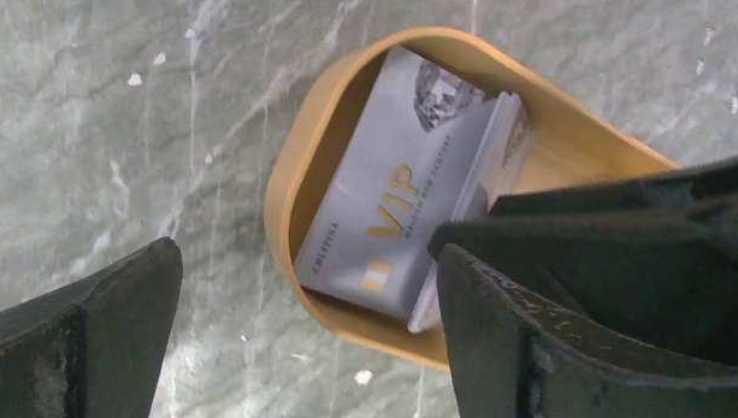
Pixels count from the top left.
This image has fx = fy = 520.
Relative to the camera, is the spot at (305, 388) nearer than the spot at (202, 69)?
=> No.
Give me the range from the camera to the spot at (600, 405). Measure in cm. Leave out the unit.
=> 6.4
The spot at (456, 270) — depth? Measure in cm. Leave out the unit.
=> 12.9
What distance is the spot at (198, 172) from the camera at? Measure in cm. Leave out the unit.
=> 17.9
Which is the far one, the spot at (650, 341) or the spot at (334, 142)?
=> spot at (334, 142)
